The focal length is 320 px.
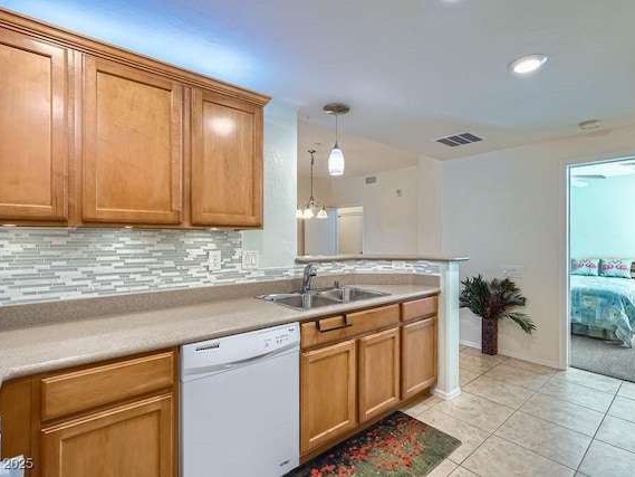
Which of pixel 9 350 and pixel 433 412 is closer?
pixel 9 350

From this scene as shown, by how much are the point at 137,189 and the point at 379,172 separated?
4.82 meters

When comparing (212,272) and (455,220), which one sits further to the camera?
(455,220)

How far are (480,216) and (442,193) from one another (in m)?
0.60

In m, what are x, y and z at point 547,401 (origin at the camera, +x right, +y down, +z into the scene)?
(1.88, 1.33, 2.53)

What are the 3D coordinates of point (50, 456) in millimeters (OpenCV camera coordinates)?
(-943, 772, 1153)

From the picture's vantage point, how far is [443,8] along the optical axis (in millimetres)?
1407

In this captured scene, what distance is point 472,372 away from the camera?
3114mm

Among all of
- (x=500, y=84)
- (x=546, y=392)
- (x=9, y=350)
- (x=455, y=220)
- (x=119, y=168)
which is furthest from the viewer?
(x=455, y=220)

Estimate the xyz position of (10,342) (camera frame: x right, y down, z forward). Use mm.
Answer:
(-1252, 424, 1335)

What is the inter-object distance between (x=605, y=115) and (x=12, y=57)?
3.84 meters

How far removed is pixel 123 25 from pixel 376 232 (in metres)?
4.91

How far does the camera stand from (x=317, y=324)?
1.84m

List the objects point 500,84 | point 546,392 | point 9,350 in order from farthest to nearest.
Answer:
point 546,392
point 500,84
point 9,350

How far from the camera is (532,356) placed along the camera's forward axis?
11.0 feet

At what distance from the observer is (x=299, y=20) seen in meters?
1.53

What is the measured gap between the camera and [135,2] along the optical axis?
146 cm

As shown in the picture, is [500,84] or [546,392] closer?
[500,84]

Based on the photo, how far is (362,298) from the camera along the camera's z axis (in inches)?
101

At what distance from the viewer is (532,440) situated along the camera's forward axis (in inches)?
80.3

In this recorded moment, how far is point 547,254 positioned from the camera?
10.6 feet

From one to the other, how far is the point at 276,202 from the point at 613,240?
5.76 meters

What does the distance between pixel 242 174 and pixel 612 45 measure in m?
2.16
